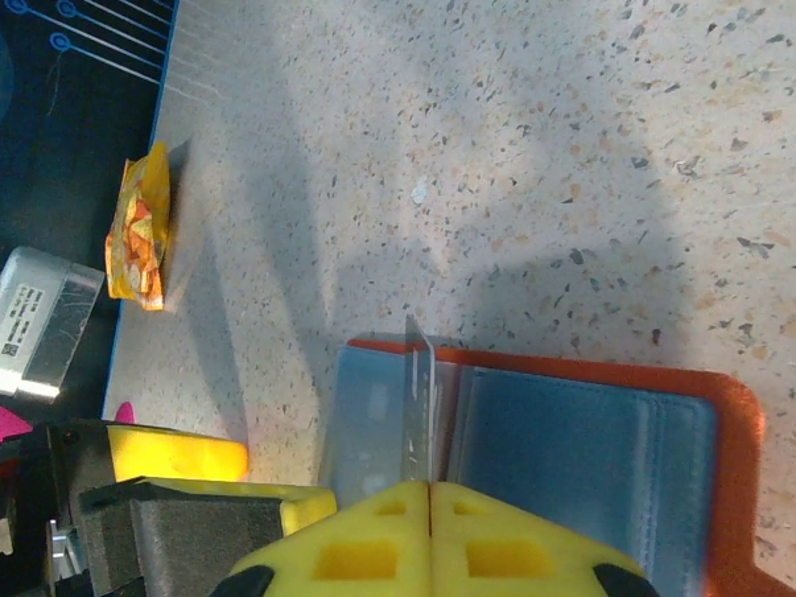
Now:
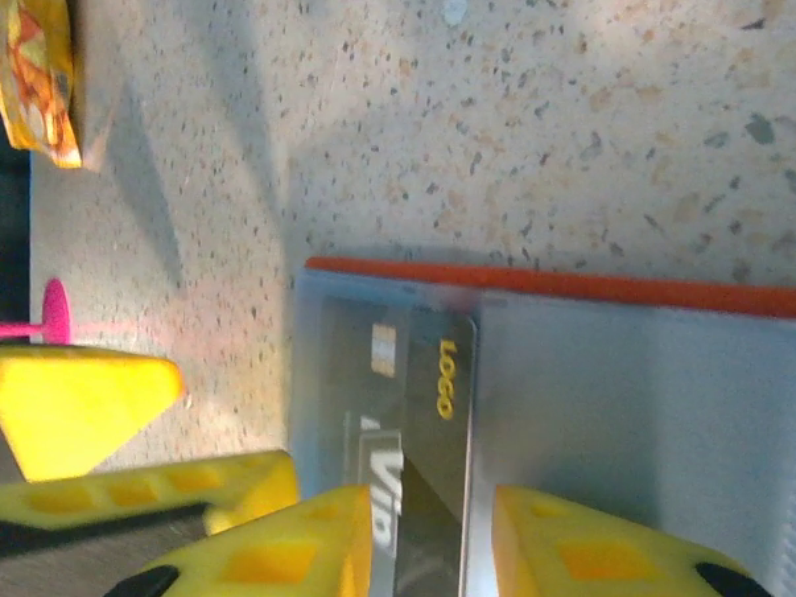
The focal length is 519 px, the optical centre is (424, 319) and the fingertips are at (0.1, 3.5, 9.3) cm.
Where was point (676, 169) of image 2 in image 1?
[538, 282]
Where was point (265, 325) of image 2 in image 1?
[292, 418]
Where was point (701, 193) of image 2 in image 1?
[551, 295]
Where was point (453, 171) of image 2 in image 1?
[418, 293]
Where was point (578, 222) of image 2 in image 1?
[489, 319]
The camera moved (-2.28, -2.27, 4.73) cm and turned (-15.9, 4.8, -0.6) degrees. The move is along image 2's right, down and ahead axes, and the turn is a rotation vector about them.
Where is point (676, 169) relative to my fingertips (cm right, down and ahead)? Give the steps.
Same point in image 1: (538, 282)
Lens distortion: small
Without the rotation = (538, 282) rotated by (15.9, -4.8, 0.6) degrees = (500, 133)
Parallax in x = 500 - 676 = -176 px
Pixels from centre = 500 - 424 = 76 px
Depth = (focal length * move right - pixels from centre * move ahead) / parallax = (519 * (-2.28) - 76 * 4.73) / (-176) = (-1183.32 - 359.48) / (-176) = -1542.8 / (-176) = 8.8 cm
Right of the camera = (x - centre x) * depth / focal length = (676 - 424) * 8.8 / 519 = 4.3 cm
Down from the camera = (y - centre y) * depth / focal length = (169 - 319) * 8.8 / 519 = -2.5 cm
Offset = (right, down, depth) - fingertips = (4.3, -2.5, 8.8) - (0.1, 3.5, 9.3) = (4.2, -6.0, -0.5) cm
Would closing now pinch that exact spot? no
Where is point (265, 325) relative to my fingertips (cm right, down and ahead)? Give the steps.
Same point in image 1: (292, 418)
Lens distortion: small
Without the rotation = (292, 418) rotated by (15.9, -4.8, 0.6) degrees = (246, 272)
Parallax in y = 272 - 325 = -53 px
Pixels from centre = 272 - 319 = -47 px
Depth = (focal length * move down - pixels from centre * move ahead) / parallax = (519 * (-2.27) - (-47) * 4.73) / (-53) = (-1178.13 - (-222.31)) / (-53) = -955.82 / (-53) = 18.0 cm
Right of the camera = (x - centre x) * depth / focal length = (265 - 424) * 18.0 / 519 = -5.5 cm
Down from the camera = (y - centre y) * depth / focal length = (325 - 319) * 18.0 / 519 = 0.2 cm
Offset = (right, down, depth) - fingertips = (-5.5, 0.2, 18.0) - (0.1, 3.5, 9.3) = (-5.6, -3.3, 8.7) cm
Would closing now pinch that exact spot? no
